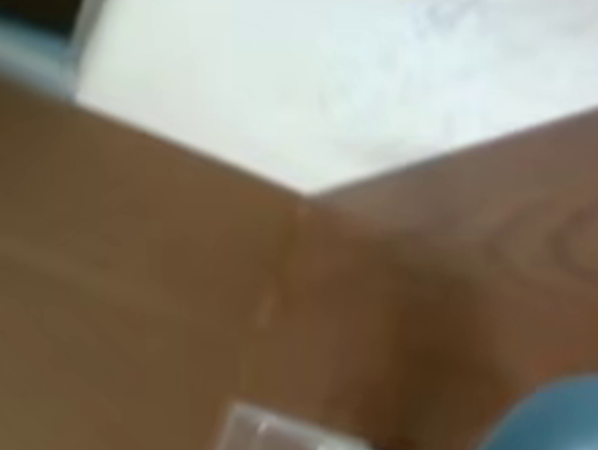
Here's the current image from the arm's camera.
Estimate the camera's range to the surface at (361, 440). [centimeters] 81.9 centimeters.
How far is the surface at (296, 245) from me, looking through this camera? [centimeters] 122.3 centimeters.
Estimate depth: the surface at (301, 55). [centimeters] 76.9 centimeters.
